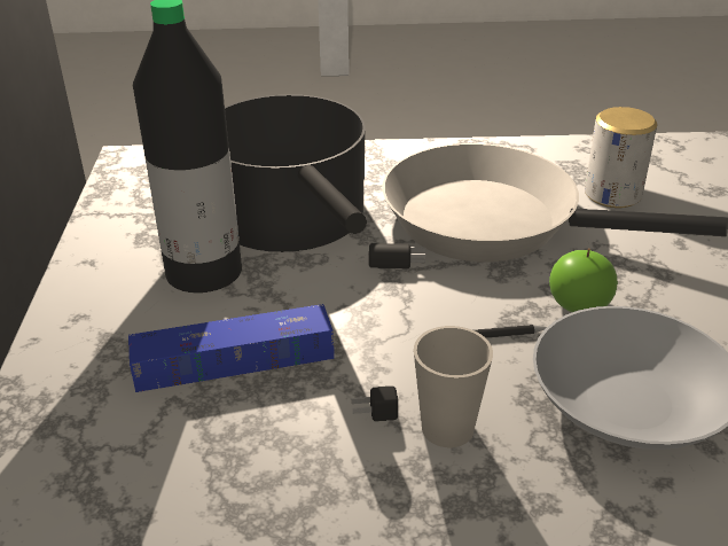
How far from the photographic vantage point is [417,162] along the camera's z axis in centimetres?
113.1

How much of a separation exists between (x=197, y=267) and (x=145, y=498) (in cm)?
29.2

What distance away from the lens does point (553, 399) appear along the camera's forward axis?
75.4 cm

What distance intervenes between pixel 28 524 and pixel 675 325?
0.619 m

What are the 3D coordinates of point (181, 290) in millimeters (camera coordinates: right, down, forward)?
(-205, 20, 962)

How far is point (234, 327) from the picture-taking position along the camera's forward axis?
2.782ft

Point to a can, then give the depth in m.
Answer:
(619, 156), 1.056 m

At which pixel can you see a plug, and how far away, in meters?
(380, 404), 0.779 meters

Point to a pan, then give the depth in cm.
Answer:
(503, 203), 110.4 cm

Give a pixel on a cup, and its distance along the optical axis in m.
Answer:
[451, 394], 0.718 m

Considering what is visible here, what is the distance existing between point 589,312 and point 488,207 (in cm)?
27.7

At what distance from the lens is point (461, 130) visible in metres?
2.902

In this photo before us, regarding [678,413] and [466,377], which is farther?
[678,413]

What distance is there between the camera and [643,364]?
0.847 metres

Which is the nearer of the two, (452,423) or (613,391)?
(452,423)

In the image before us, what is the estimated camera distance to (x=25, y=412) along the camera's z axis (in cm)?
80.6

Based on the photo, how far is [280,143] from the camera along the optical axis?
1.152 metres

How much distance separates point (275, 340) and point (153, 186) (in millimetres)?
217

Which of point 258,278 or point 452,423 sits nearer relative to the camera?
point 452,423

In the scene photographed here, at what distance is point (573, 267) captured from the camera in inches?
35.01

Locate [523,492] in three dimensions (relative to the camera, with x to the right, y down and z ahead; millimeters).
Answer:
(135, 185, 725)
